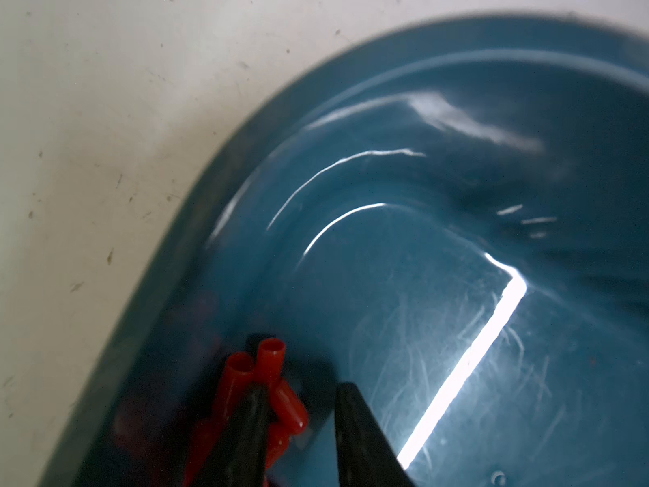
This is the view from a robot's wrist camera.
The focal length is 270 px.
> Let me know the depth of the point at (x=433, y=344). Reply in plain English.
I'd say 10.1 centimeters.
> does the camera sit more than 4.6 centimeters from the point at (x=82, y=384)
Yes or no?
yes
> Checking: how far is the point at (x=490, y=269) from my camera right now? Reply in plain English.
Approximately 9.9 centimeters.
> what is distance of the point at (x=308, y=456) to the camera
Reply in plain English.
Approximately 9.9 centimeters.
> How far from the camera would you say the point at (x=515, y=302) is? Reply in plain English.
I'd say 10.1 centimeters.
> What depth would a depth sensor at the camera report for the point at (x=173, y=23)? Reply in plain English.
Estimated at 9.3 centimeters.
